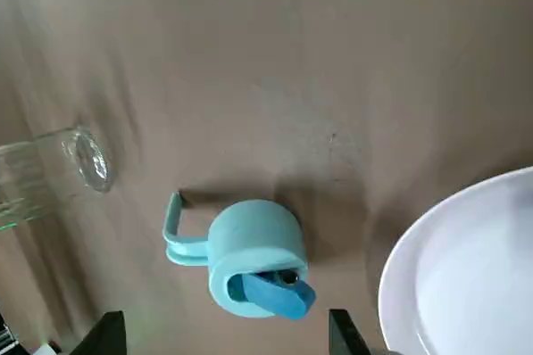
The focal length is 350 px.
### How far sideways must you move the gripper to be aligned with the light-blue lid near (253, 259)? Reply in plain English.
Laterally, the light-blue lid near (253, 259) lies away from the gripper tips by 11 millimeters to the right.

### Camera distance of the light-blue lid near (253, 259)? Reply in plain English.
Measured from the camera, the light-blue lid near (253, 259) is 193 millimeters away.

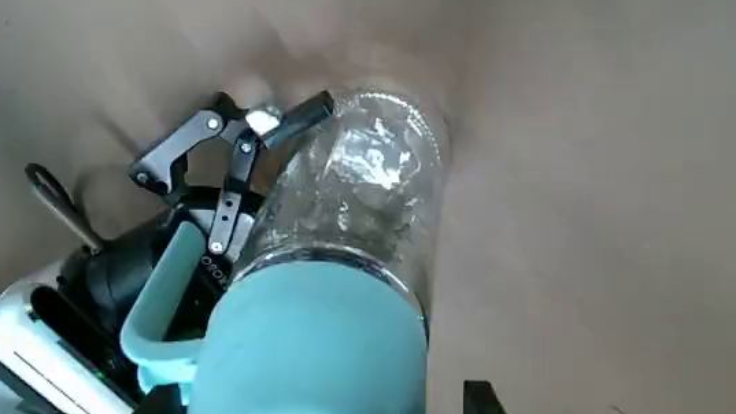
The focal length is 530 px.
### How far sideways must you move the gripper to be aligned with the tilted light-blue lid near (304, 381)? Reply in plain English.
Laterally, the tilted light-blue lid near (304, 381) lies away from the gripper tips by 2 millimeters to the left.

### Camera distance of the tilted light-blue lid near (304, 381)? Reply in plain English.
Measured from the camera, the tilted light-blue lid near (304, 381) is 116 millimeters away.

